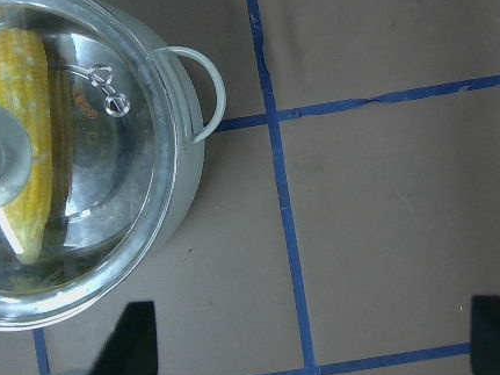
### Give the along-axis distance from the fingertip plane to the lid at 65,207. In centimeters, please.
26.8 centimeters

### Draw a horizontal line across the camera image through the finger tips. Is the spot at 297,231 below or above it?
above

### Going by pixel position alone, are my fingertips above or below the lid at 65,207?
below

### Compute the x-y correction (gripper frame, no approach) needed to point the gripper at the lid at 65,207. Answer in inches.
left: 7.0 inches, then down: 1.7 inches

